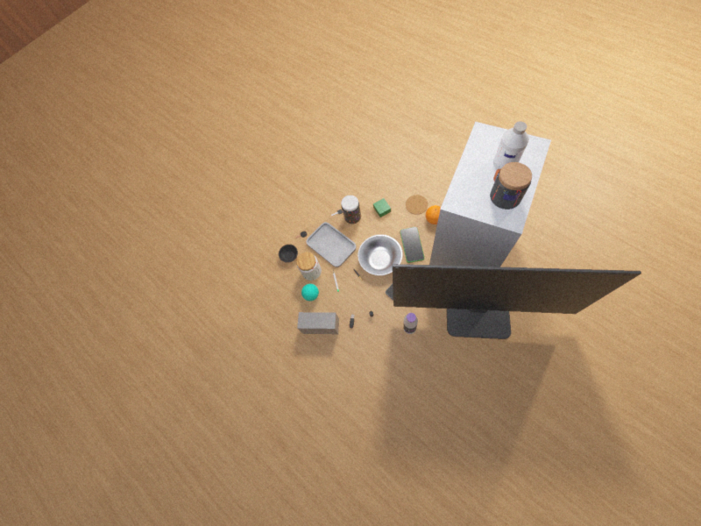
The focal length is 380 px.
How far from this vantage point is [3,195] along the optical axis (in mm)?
1864

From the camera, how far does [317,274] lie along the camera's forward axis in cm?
148.0

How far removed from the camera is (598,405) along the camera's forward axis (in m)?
1.23

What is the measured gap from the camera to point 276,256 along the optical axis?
5.136ft

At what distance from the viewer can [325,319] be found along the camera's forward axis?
4.413 feet

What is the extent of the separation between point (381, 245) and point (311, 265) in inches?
11.86

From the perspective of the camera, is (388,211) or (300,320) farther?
(388,211)

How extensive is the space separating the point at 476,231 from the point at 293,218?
2.718 ft

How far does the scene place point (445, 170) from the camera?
1.64m

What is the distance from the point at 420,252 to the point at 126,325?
1205mm

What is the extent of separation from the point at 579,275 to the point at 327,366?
0.85 meters

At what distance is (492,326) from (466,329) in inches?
3.62

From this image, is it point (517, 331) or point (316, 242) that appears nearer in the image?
point (517, 331)

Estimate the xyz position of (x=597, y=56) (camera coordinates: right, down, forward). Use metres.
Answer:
(1.158, -0.969, 1.785)

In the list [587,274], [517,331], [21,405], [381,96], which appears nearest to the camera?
[587,274]

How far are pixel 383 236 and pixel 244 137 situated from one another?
2.885ft

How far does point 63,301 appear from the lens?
62.84 inches

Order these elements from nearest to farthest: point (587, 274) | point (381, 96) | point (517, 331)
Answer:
point (587, 274), point (517, 331), point (381, 96)

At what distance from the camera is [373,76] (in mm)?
1895

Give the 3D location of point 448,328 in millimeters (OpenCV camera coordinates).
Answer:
(350, 234, 1364)

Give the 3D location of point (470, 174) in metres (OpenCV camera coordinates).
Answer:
(0.336, -0.248, 1.069)

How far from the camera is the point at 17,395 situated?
145.7cm

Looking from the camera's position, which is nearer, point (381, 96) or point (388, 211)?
point (388, 211)
